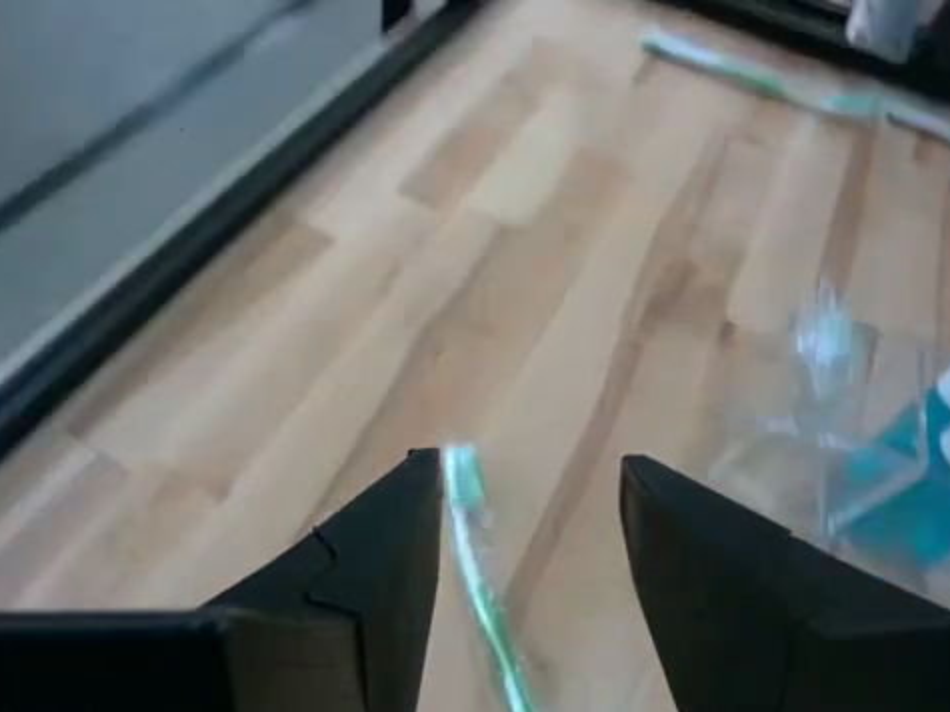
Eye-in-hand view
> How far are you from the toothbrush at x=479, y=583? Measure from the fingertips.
18 cm
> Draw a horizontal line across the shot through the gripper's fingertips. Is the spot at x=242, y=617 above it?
no
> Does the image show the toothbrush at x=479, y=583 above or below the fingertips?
below
